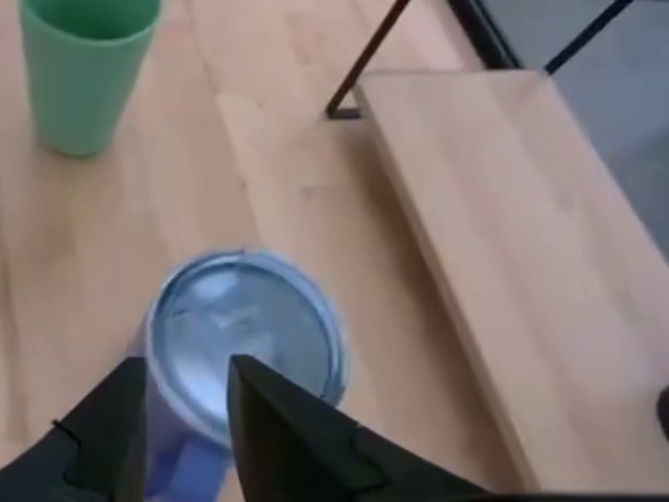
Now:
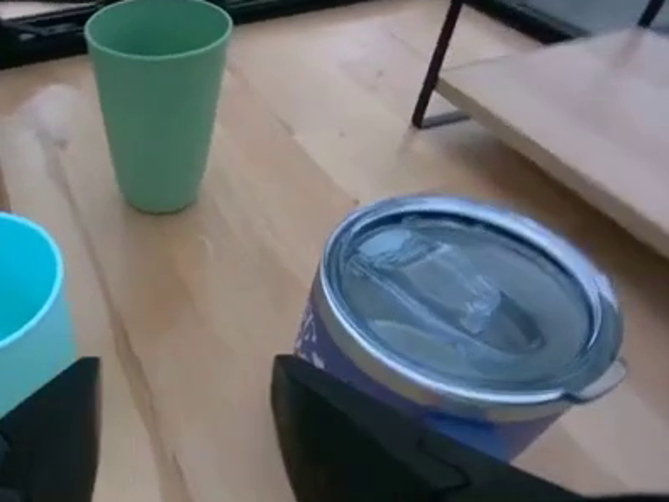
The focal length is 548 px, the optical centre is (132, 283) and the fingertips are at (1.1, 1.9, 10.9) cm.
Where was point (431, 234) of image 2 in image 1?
[250, 286]
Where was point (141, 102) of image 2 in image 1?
[60, 71]
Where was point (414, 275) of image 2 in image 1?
[221, 323]
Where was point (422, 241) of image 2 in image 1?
[240, 293]
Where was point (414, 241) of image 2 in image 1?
[235, 290]
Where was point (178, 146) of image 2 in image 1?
[91, 111]
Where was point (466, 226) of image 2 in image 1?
[280, 283]
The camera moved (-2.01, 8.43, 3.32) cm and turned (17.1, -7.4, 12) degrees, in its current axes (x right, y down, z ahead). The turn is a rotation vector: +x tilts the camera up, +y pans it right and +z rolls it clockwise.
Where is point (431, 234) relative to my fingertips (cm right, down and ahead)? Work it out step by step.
Match in image 1: (250, 286)
Lens distortion: small
With the camera's turn undone = (250, 286) rotated by (-17.1, 7.4, -12) degrees = (349, 422)
Shift in y = 422 - 234 = 188 px
Pixels from centre = 422 - 283 = 139 px
Depth = (focal length * move down - pixels from centre * move ahead) / shift = (548 * 8.43 - 139 * 3.32) / 188 = (4619.64 - 461.48) / 188 = 4158.16 / 188 = 22.1 cm
Right of the camera = (x - centre x) * depth / focal length = (431 - 132) * 22.1 / 548 = 12.1 cm
Down from the camera = (y - centre y) * depth / focal length = (234 - 283) * 22.1 / 548 = -2.0 cm
Offset = (right, down, depth) - fingertips = (12.1, -2.0, 22.1) - (1.1, 1.9, 10.9) = (11.0, -3.9, 11.2) cm
Between the fingers? no
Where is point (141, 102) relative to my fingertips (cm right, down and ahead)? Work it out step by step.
Match in image 1: (60, 71)
Lens distortion: small
With the camera's turn undone = (60, 71) rotated by (-17.1, 7.4, -12) degrees = (111, 255)
Shift in y = 255 - 102 = 153 px
Pixels from centre = 255 - 283 = -28 px
Depth = (focal length * move down - pixels from centre * move ahead) / shift = (548 * 8.43 - (-28) * 3.32) / 153 = (4619.64 - (-92.96)) / 153 = 4712.6 / 153 = 30.8 cm
Right of the camera = (x - centre x) * depth / focal length = (141 - 132) * 30.8 / 548 = 0.5 cm
Down from the camera = (y - centre y) * depth / focal length = (102 - 283) * 30.8 / 548 = -10.2 cm
Offset = (right, down, depth) - fingertips = (0.5, -10.2, 30.8) - (1.1, 1.9, 10.9) = (-0.6, -12.1, 19.9) cm
Between the fingers? no
